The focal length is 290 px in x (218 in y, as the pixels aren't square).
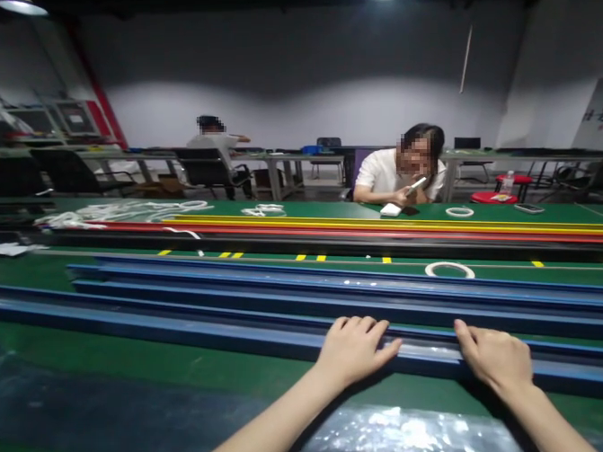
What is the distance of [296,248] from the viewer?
819 millimetres

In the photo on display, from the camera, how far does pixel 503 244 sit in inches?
27.17

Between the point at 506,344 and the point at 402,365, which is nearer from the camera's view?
the point at 506,344

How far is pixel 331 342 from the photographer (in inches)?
14.68

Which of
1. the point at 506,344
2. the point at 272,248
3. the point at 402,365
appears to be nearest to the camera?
the point at 506,344

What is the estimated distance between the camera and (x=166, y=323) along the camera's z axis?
1.640ft

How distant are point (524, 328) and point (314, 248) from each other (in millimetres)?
535

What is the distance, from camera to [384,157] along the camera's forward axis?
1.364 metres

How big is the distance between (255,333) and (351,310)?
169 mm

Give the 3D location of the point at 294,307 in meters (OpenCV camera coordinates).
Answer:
(-0.011, 0.206, 0.547)

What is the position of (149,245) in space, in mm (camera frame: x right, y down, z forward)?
(-429, 78, 936)

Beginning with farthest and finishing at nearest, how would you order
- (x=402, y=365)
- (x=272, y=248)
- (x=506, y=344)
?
1. (x=272, y=248)
2. (x=402, y=365)
3. (x=506, y=344)

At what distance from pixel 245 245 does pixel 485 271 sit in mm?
646

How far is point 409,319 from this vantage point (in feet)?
1.556

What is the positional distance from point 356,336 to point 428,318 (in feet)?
0.564

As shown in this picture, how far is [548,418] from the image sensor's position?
0.235 meters

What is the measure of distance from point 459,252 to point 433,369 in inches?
17.83

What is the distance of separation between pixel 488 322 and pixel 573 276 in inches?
14.28

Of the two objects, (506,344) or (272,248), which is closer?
(506,344)

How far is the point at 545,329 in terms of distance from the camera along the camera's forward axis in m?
0.378

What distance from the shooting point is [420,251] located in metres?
0.718

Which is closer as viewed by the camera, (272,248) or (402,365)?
(402,365)

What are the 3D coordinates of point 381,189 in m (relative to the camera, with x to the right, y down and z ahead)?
(0.413, -0.249, 1.417)
